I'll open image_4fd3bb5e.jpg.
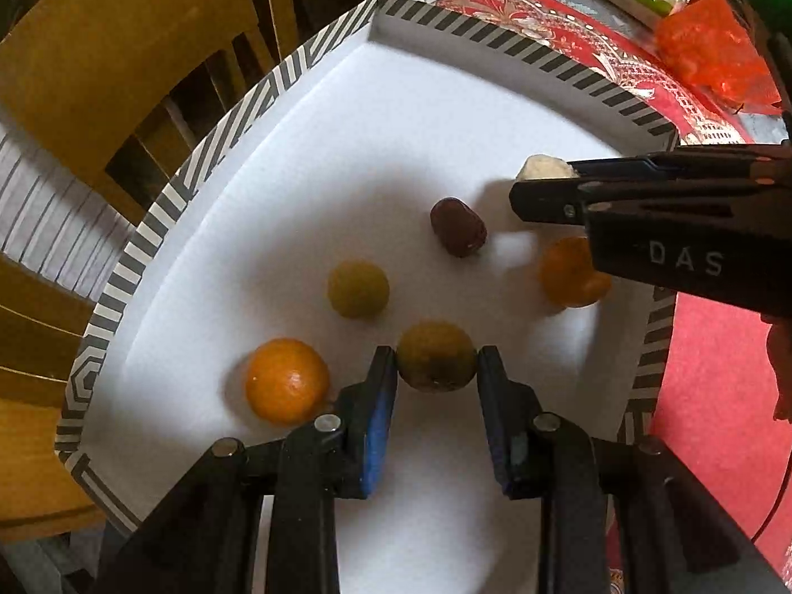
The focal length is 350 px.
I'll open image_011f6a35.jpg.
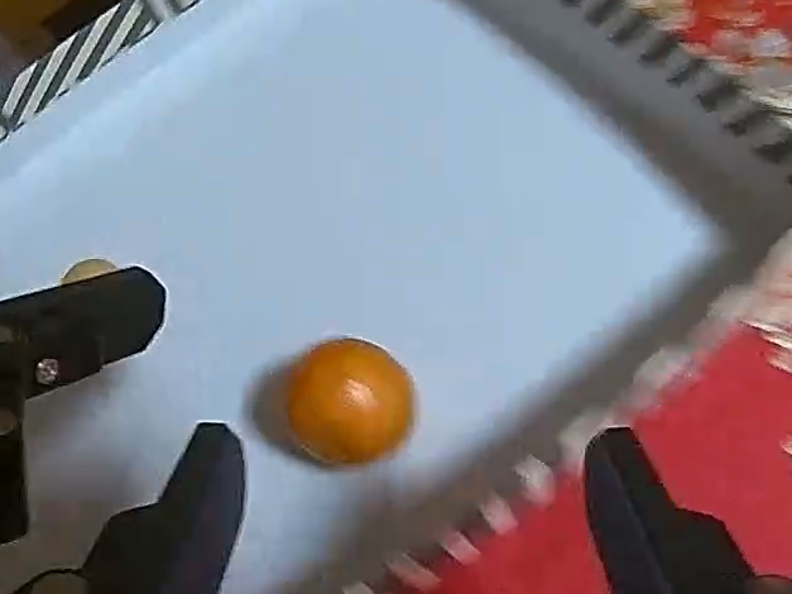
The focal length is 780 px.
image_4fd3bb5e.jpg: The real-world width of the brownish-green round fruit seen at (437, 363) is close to 2.7 cm.
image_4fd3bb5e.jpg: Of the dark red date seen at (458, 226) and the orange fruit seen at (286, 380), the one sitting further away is the dark red date.
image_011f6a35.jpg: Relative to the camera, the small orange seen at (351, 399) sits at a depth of 17.6 cm.
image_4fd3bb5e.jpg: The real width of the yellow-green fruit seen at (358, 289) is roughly 2.4 cm.
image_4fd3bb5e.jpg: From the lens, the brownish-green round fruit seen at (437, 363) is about 10.9 cm away.
